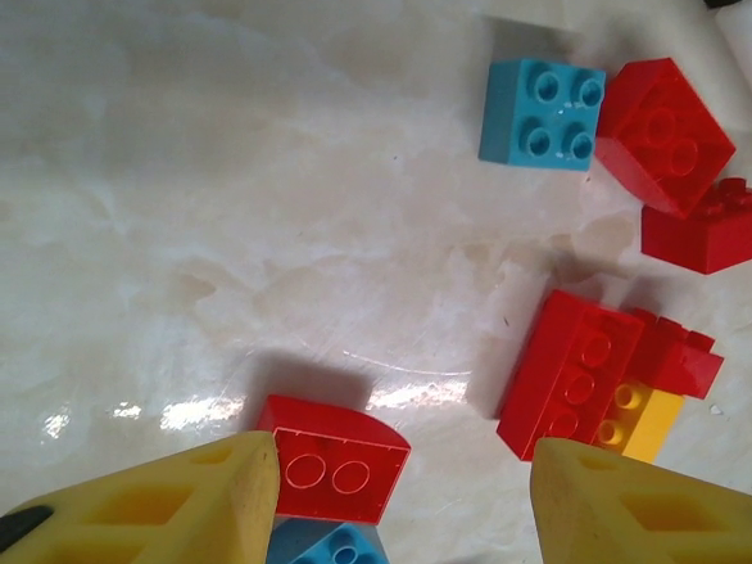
If the curved red brick at (331, 456) were nudged slightly to the right from the camera's view, would the curved red brick at (331, 456) and the long red brick at (571, 371) end up further apart or closer together?
Answer:
closer together
A pointer held at the long red brick at (571, 371) should indicate the curved red brick at (331, 456). Which way in the image does it aim horizontally, left or right?
Answer:
left
